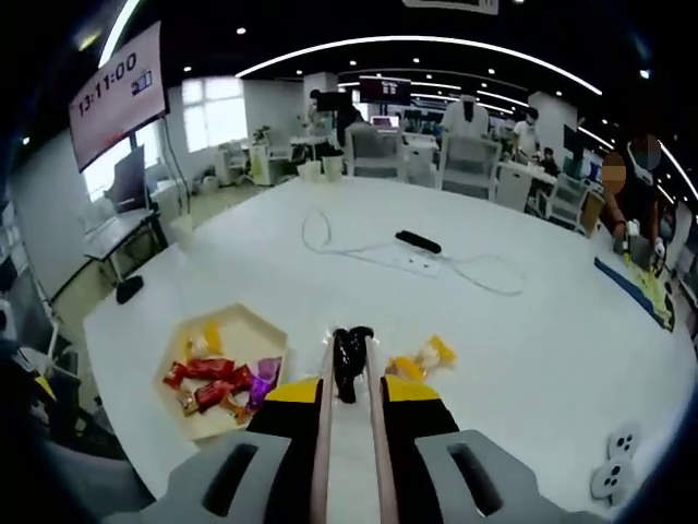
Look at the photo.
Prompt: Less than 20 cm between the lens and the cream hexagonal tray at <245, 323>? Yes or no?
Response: no

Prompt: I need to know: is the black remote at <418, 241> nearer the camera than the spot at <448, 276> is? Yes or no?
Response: no

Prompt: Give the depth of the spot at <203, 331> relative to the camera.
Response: 29 cm

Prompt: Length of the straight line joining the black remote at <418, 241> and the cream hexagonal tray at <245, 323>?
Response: 39 cm

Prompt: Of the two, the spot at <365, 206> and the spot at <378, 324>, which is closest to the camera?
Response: the spot at <378, 324>

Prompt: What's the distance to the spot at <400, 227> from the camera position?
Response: 59 cm

